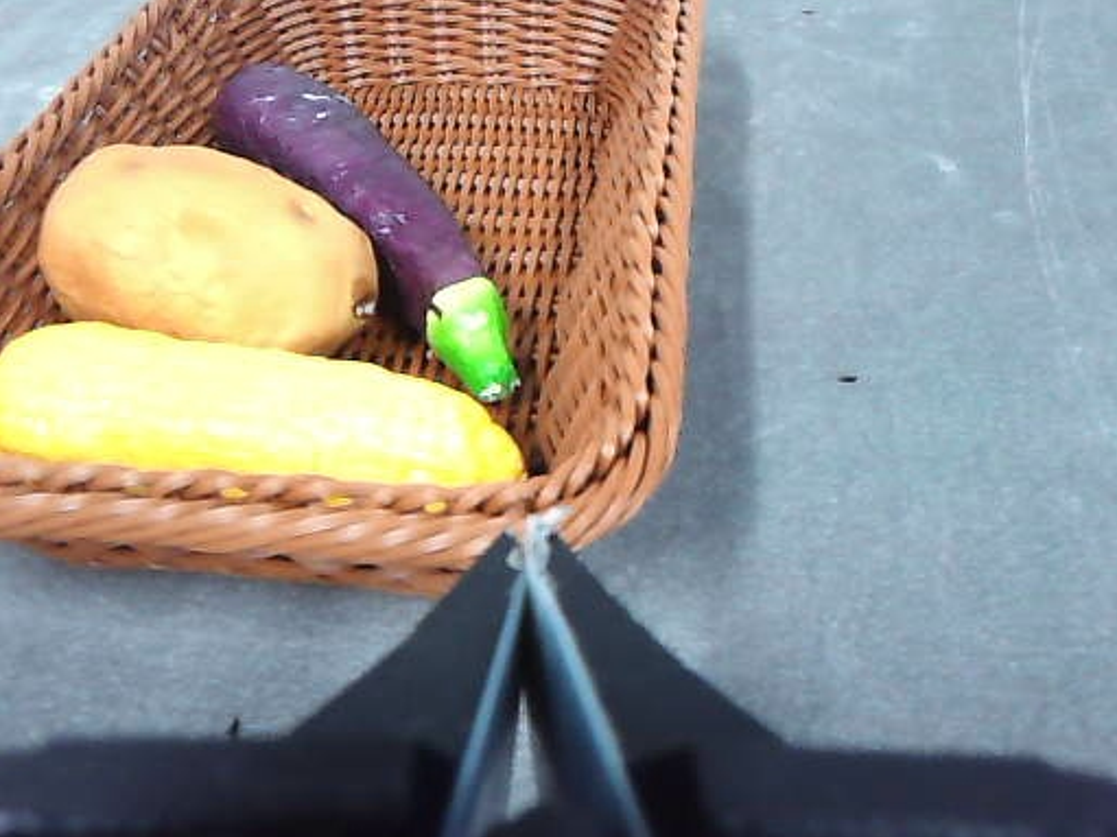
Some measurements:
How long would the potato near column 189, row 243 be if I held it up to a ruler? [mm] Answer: About 85 mm, I think.
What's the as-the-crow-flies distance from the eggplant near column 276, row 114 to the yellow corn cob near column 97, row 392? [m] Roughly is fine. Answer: Around 0.12 m.
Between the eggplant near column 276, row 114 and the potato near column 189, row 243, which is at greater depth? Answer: The eggplant is more distant.
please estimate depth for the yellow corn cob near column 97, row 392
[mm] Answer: Maybe 221 mm.
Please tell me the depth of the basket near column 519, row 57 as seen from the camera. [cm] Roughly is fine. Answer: Looks like 39 cm.
